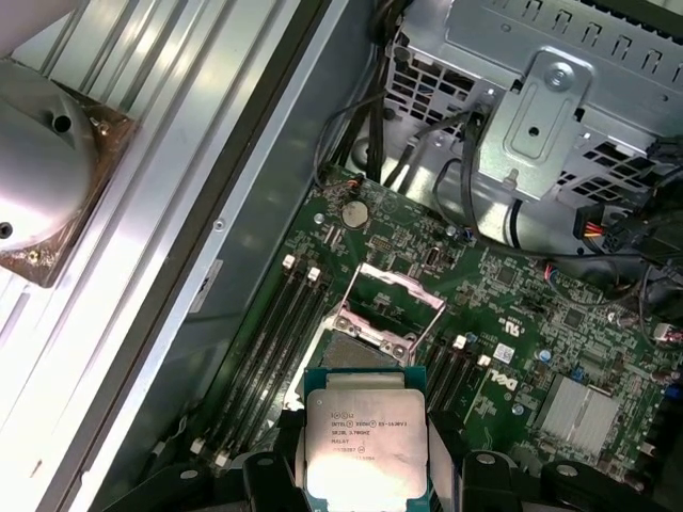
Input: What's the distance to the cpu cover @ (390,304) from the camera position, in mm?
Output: 318 millimeters
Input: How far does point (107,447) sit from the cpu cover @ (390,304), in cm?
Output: 20 centimeters
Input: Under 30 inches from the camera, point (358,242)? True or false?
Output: true
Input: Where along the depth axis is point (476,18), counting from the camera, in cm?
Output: 25 centimeters
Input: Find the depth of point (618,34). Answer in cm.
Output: 25 centimeters
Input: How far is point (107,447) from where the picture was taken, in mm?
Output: 168 millimeters
